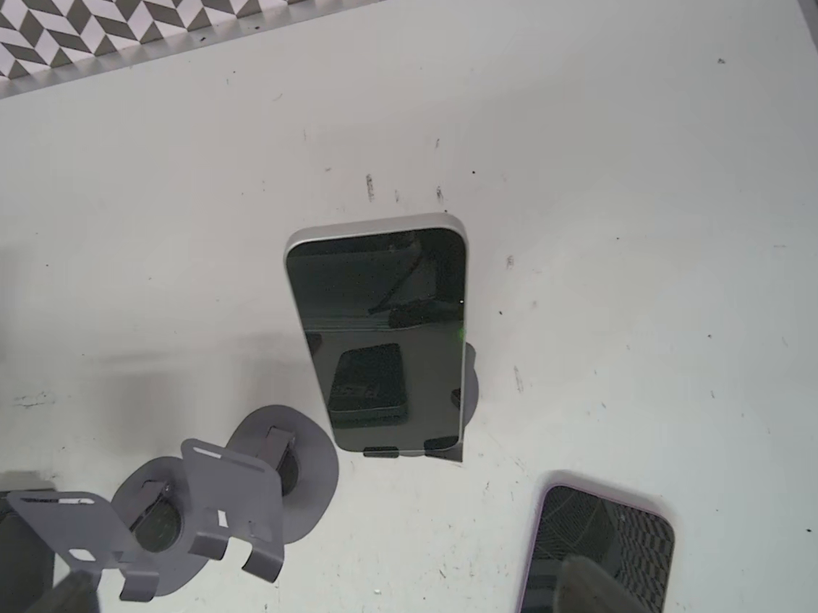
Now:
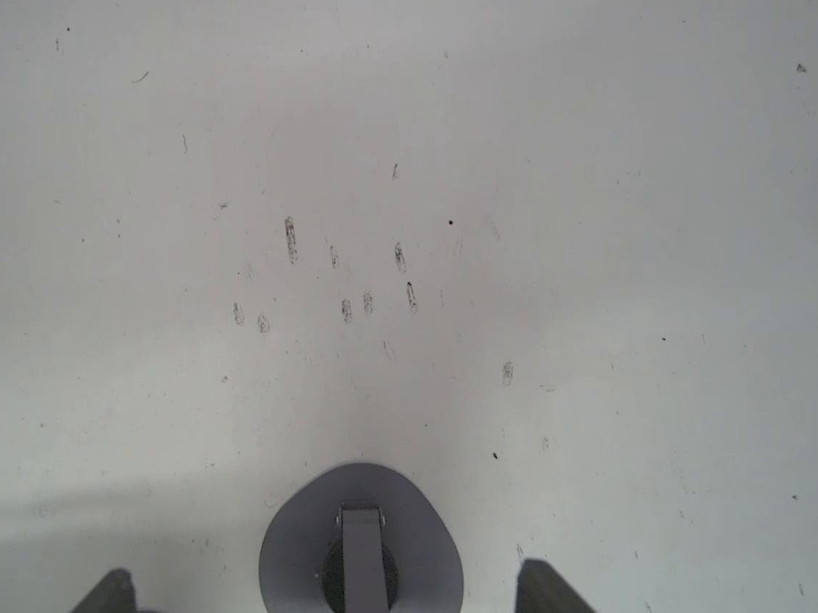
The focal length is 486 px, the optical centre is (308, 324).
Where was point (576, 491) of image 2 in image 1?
[555, 333]
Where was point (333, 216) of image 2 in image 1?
[396, 173]
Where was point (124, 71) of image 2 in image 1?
[264, 95]
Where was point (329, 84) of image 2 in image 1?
[394, 93]
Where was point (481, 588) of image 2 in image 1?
[489, 393]
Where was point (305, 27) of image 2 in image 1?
[379, 60]
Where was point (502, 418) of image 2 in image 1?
[506, 290]
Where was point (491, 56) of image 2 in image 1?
[502, 68]
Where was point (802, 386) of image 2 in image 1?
[718, 265]
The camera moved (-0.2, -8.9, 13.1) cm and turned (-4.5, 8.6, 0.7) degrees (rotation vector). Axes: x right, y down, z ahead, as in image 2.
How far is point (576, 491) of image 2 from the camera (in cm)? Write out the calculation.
Match in image 1: (555, 333)
Lens distortion: small, but non-square pixels can throw off triangulation
Estimated depth: about 20.8 cm
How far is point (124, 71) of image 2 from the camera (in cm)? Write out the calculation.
Match in image 1: (264, 95)
Lens distortion: small, but non-square pixels can throw off triangulation
Estimated depth: about 25.6 cm
